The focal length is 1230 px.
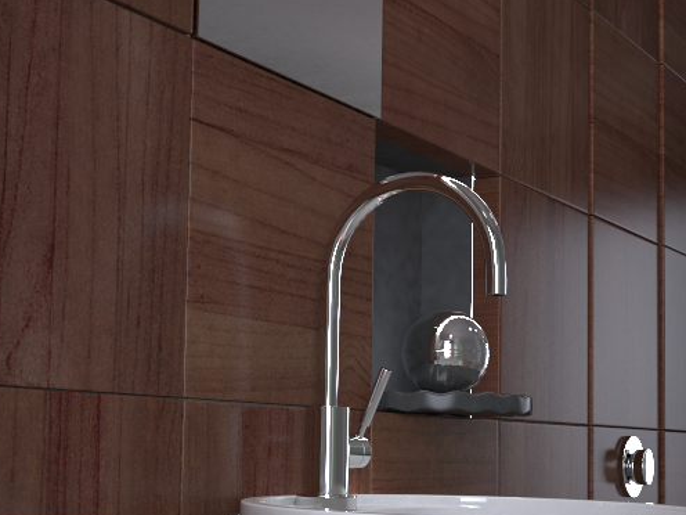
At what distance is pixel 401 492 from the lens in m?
1.35

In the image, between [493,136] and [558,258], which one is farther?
[558,258]

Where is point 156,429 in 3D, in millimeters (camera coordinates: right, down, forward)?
(-155, 144, 1012)

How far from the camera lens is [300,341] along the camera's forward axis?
120cm

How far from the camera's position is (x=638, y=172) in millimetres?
2070

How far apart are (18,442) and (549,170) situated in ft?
3.47

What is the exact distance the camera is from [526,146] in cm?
170

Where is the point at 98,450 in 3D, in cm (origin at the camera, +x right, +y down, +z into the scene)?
(-19, 15, 95)

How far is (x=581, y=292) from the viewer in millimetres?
1839

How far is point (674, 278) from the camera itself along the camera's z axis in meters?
2.18

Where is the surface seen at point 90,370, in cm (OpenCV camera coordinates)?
(-20, 9, 95)

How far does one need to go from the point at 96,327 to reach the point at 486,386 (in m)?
0.74

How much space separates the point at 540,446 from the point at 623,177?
0.54 meters

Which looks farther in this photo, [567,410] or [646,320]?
[646,320]

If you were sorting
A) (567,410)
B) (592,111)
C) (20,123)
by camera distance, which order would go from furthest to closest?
(592,111), (567,410), (20,123)

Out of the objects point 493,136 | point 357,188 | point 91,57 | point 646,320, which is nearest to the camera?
point 91,57

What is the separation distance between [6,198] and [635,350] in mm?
1346

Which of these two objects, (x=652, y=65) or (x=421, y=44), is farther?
(x=652, y=65)

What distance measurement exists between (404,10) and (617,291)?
72 cm

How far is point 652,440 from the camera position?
206cm

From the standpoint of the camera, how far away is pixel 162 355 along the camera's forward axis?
1026 mm

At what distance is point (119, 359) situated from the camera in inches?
38.6

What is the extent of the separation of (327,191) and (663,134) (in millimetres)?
1086
